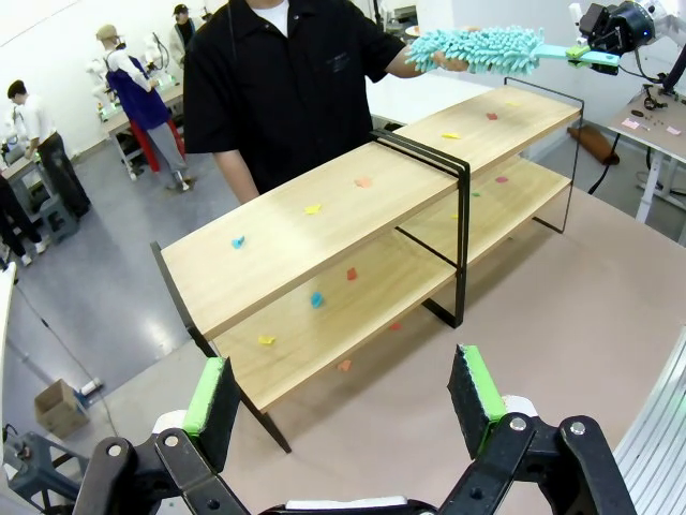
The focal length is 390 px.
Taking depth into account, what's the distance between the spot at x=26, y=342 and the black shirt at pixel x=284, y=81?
103.9in
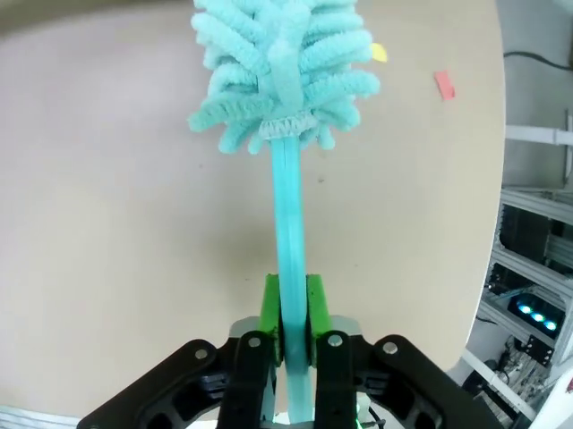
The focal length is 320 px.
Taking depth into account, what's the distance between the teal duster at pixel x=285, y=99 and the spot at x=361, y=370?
3.5in
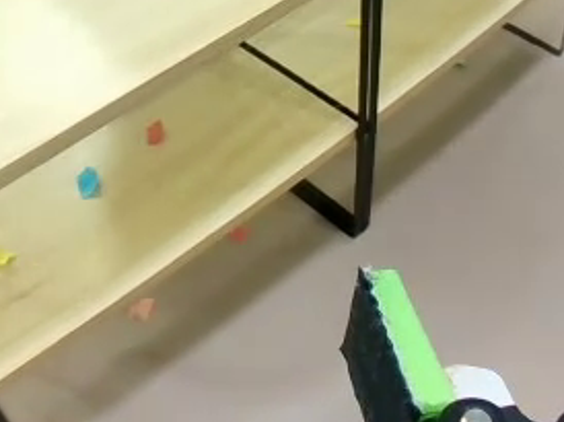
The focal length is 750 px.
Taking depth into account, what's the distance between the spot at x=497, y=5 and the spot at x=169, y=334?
19.1in
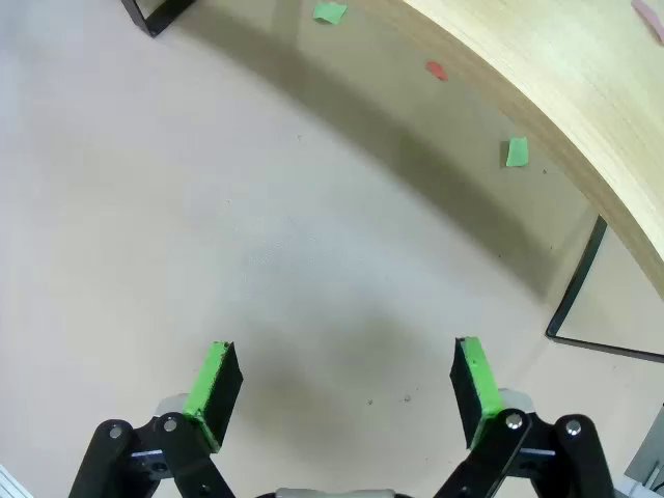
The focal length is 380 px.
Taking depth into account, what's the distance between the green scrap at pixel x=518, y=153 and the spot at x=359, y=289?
6.6in
